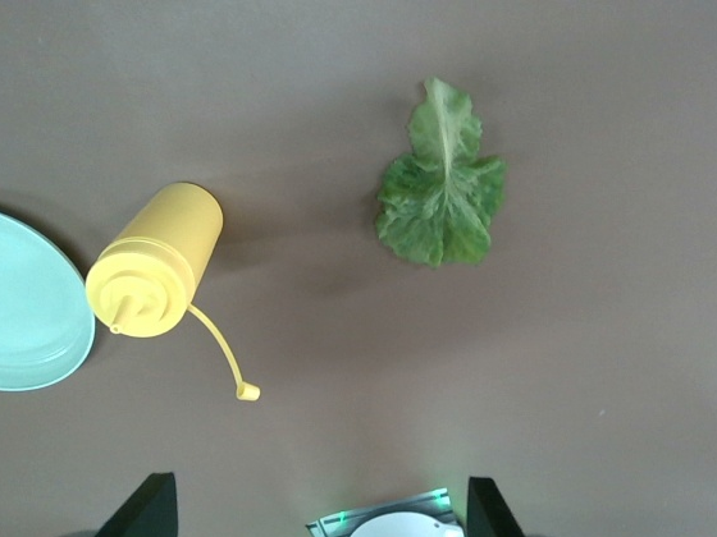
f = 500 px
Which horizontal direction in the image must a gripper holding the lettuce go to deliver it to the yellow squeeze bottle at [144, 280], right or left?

left

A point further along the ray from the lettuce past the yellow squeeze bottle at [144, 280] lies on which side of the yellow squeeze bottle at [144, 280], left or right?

left

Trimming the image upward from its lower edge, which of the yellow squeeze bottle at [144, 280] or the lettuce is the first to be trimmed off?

the yellow squeeze bottle

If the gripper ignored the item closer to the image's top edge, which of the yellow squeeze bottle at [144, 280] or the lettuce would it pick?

the yellow squeeze bottle

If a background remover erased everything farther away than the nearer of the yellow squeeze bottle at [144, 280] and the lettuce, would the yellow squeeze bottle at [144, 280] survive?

yes

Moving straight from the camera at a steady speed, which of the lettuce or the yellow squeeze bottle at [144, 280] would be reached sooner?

the yellow squeeze bottle

